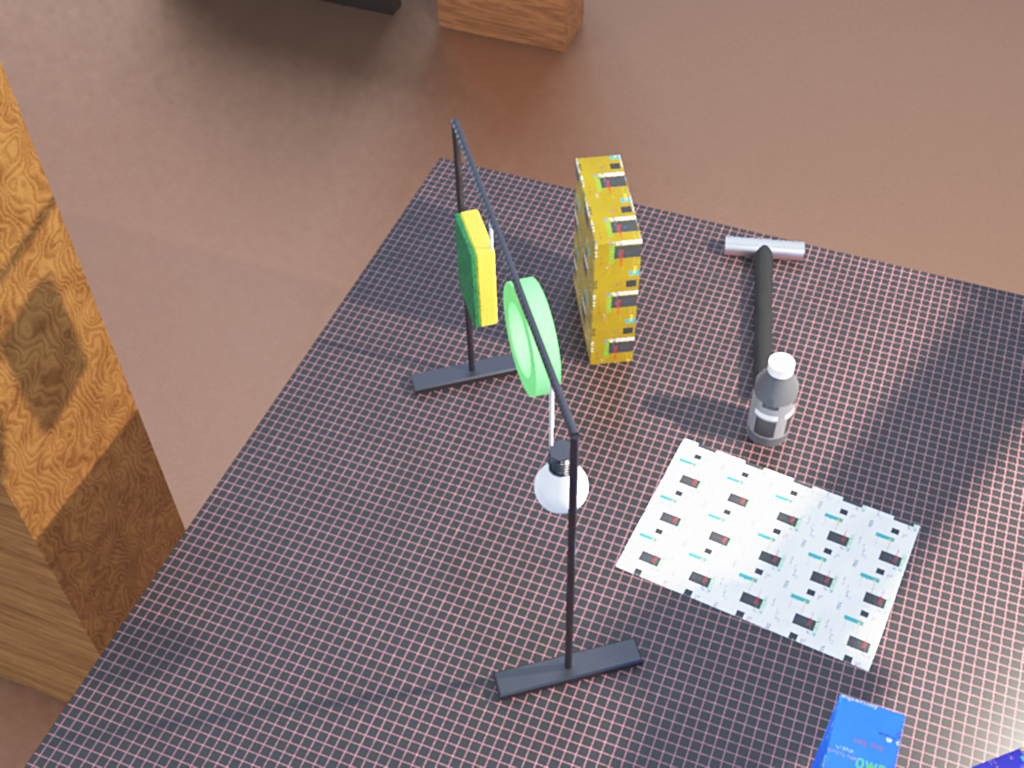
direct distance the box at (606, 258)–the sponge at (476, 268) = 0.9 feet
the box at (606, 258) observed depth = 4.8 feet
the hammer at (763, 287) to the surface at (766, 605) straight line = 1.6 feet
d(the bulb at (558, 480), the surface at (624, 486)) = 1.2 feet
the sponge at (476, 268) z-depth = 4.0 feet
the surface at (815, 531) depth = 4.7 feet
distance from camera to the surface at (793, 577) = 4.5 feet
